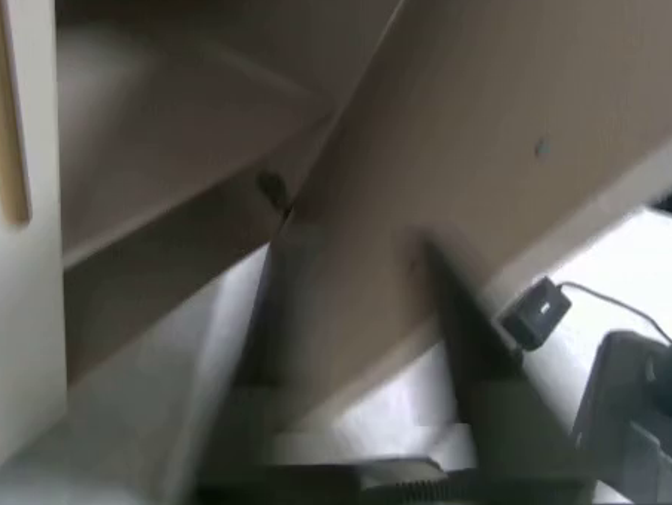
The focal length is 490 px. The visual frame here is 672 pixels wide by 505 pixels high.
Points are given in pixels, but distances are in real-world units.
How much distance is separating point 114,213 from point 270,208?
0.351 metres

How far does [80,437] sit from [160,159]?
0.430m

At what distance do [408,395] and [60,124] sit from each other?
727mm

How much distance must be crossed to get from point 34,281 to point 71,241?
0.058 metres

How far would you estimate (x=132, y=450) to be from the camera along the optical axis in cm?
66.4

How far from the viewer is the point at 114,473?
0.638 meters

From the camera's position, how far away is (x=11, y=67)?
0.542 feet

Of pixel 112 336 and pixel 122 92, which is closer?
pixel 122 92

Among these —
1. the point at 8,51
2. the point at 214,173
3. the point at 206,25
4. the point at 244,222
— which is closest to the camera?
the point at 8,51

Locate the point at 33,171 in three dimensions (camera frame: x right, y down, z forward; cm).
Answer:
(-15.4, -4.1, 24.2)

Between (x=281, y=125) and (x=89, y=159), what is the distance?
21.3cm

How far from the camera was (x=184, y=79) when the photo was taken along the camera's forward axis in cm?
52.2

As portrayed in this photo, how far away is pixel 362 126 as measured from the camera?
53.1 cm

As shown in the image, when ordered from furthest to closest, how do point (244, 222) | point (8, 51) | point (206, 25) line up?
point (244, 222)
point (206, 25)
point (8, 51)

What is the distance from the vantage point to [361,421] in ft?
2.757

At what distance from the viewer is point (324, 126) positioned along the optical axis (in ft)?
2.036

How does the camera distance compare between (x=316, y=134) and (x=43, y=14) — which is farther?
(x=316, y=134)

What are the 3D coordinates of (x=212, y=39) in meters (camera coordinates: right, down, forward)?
(-0.148, -0.257, 0.584)

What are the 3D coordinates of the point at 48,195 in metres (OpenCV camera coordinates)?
(-0.160, -0.032, 0.266)

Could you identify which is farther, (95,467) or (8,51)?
(95,467)

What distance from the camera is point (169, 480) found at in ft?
2.166

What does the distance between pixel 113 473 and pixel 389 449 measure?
434 mm

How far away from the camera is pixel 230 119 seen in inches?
20.47
